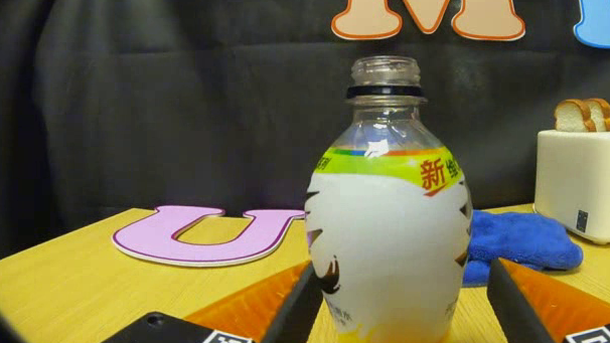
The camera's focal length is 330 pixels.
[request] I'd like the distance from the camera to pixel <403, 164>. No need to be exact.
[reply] 11 centimetres
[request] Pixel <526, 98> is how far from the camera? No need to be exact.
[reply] 50 centimetres
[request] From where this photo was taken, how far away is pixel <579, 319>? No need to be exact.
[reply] 7 centimetres
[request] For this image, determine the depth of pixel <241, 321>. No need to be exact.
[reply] 11 centimetres
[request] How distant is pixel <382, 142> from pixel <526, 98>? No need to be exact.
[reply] 57 centimetres
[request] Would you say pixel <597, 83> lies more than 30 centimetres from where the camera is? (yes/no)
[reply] yes
